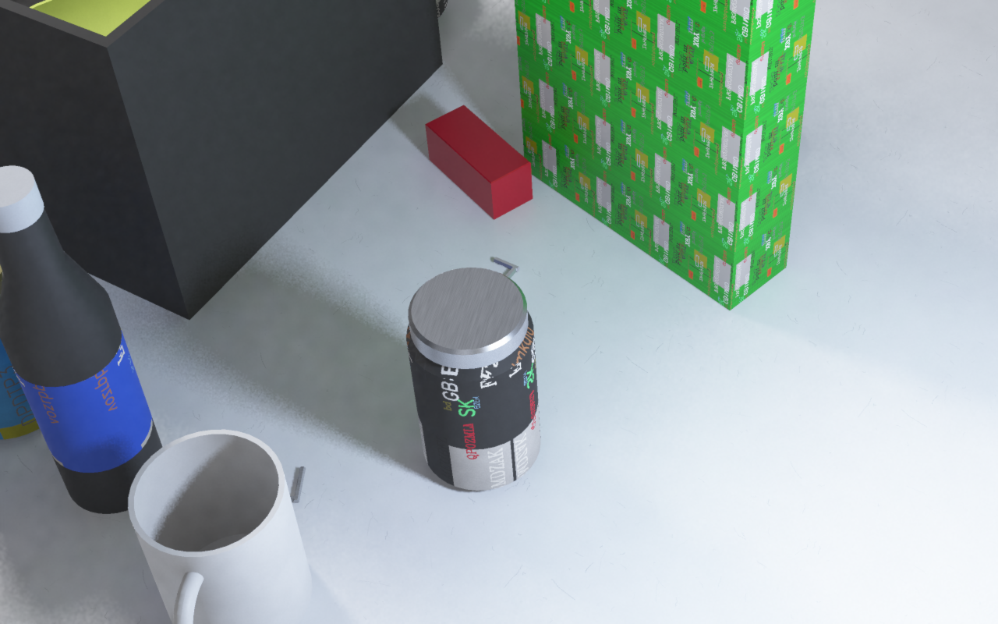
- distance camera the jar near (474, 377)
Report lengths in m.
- 0.817 meters
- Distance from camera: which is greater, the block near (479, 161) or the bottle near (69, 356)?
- The block
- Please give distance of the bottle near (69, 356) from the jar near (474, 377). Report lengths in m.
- 0.211 meters
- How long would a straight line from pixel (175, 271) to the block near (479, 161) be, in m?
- 0.216 meters
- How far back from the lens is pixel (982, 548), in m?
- 0.849 meters
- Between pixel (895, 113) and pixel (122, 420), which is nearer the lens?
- Pixel (122, 420)
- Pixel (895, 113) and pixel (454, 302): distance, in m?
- 0.430 meters
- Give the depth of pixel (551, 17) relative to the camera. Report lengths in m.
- 0.955 meters
